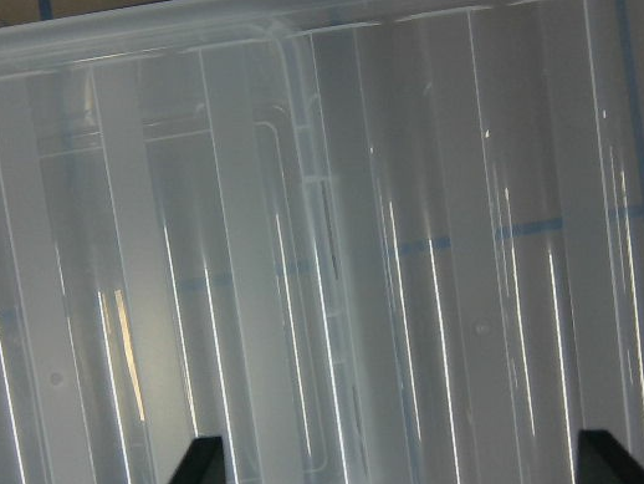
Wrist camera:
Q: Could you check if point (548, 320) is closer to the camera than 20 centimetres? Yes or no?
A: no
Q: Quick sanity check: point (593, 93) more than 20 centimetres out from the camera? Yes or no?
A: yes
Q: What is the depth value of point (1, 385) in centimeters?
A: 52 centimetres
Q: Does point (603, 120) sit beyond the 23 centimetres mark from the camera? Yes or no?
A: yes
